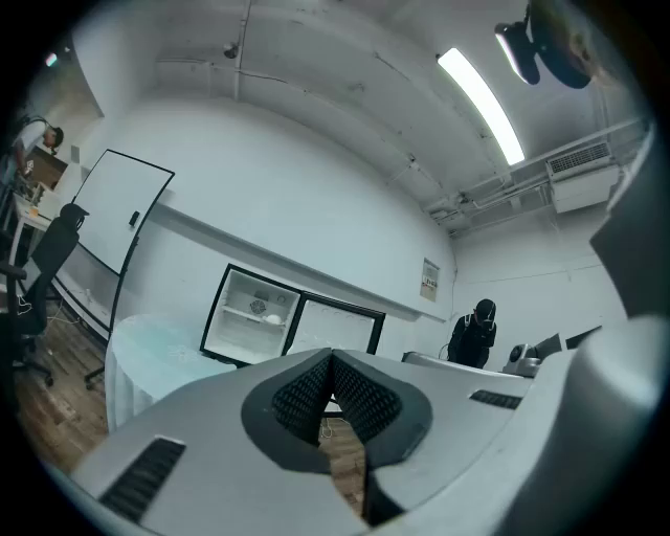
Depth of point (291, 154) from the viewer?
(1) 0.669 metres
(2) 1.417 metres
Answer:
(2)
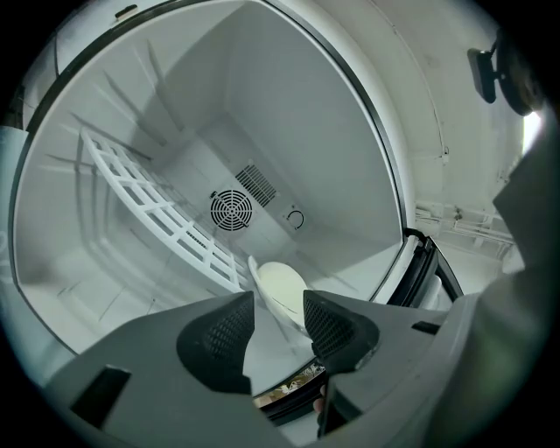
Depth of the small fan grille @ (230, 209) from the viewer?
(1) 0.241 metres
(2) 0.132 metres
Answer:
(1)
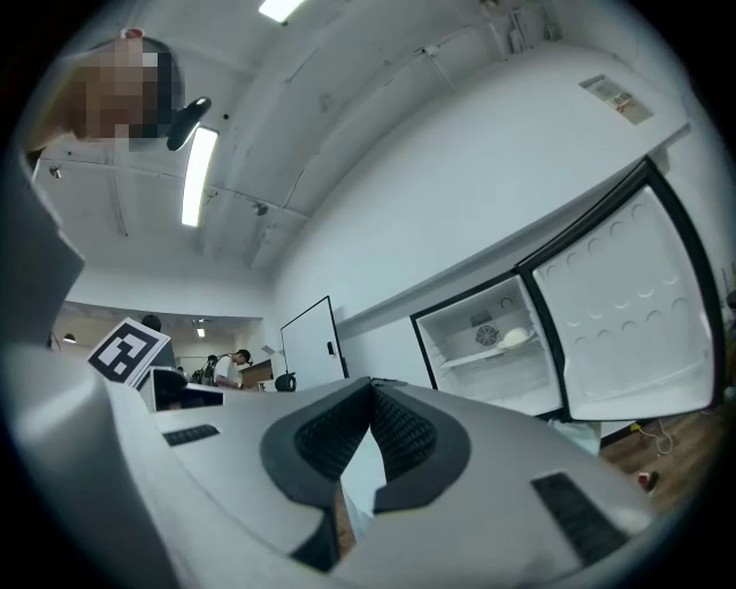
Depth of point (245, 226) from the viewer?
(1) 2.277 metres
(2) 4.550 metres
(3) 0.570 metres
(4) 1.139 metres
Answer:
(1)
